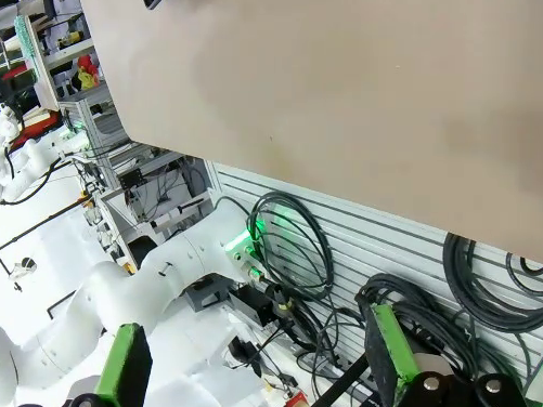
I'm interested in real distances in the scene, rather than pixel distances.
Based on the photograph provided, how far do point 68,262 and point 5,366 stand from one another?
1.797 metres

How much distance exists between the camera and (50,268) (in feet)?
7.269

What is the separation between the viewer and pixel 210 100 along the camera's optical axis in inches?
18.74

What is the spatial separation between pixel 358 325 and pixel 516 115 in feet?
1.862

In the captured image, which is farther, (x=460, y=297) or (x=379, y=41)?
(x=460, y=297)

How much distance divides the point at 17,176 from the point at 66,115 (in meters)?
0.671

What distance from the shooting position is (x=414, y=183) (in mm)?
286

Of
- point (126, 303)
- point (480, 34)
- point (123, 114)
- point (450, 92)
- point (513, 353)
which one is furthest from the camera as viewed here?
point (123, 114)

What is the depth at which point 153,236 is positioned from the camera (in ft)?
9.117

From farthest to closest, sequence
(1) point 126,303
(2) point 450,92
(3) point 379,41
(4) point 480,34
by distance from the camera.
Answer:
(1) point 126,303 → (3) point 379,41 → (2) point 450,92 → (4) point 480,34

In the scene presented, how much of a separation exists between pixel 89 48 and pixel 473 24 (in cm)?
232.4

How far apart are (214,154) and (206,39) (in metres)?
0.171

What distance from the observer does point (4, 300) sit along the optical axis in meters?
2.421

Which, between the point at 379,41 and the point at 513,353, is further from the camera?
the point at 513,353

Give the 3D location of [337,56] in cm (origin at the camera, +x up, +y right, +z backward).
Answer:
(11.4, 5.1, -28.6)

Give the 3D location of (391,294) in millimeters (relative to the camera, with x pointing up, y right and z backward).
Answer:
(-144, 191, -592)

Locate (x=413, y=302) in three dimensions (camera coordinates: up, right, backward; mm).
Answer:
(-147, 212, -547)

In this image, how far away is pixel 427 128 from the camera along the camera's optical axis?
0.828ft

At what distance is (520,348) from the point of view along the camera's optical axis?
41.9 cm

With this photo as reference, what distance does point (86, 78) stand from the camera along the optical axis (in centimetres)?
371.1

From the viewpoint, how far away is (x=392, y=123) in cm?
27.6

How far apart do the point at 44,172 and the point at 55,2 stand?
3072 millimetres

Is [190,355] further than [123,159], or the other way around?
[190,355]
